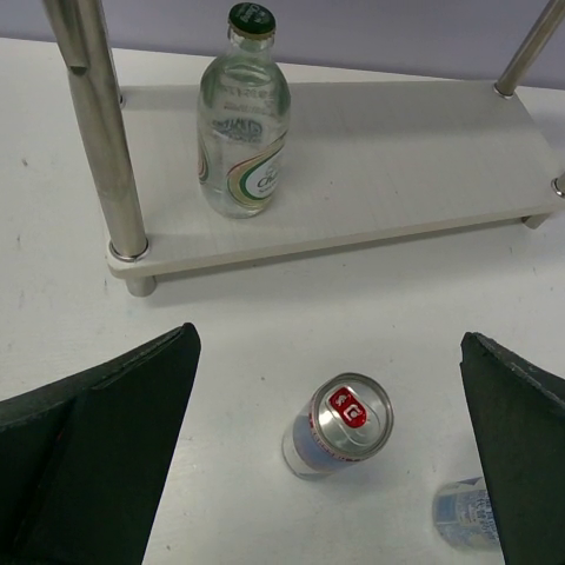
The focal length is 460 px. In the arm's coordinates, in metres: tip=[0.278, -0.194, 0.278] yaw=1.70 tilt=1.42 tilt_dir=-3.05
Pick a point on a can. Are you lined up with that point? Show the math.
Can: at (344, 424)
Spot straight below the gripper: (245, 467)
Error right in the picture ≈ 0.044 m
Error up in the picture ≈ 0.007 m
Picture right, in the arm's axes = (cos(yaw), sin(yaw)) = (cos(1.70), sin(1.70)) = (-0.129, 0.992)
Picture up, in the arm's axes = (-sin(yaw), cos(yaw)) = (-0.992, -0.129)
Move = error right * picture right + error up * picture up = 0.044 * (-0.129, 0.992) + 0.007 * (-0.992, -0.129) = (-0.013, 0.043) m
Target = tip + move = (0.278, -0.194) + (-0.013, 0.043) = (0.265, -0.151) m
Distance to move = sqrt((-0.013)^2 + 0.043^2) = 0.045 m
Lined up (within 0.02 m)? 0.045 >= 0.02, so no
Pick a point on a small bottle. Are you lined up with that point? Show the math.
Small bottle: at (245, 97)
Spot straight below the gripper: (245, 467)
Error right in the picture ≈ -0.044 m
Error up in the picture ≈ 0.195 m
Picture right, in the arm's axes = (cos(yaw), sin(yaw)) = (cos(1.70), sin(1.70)) = (-0.129, 0.992)
Picture up, in the arm's axes = (-sin(yaw), cos(yaw)) = (-0.992, -0.129)
Move = error right * picture right + error up * picture up = -0.044 * (-0.129, 0.992) + 0.195 * (-0.992, -0.129) = (-0.188, -0.069) m
Target = tip + move = (0.278, -0.194) + (-0.188, -0.069) = (0.090, -0.263) m
Distance to move = sqrt((-0.188)^2 + (-0.069)^2) = 0.200 m
Lined up (within 0.02 m)? 0.200 >= 0.02, so no
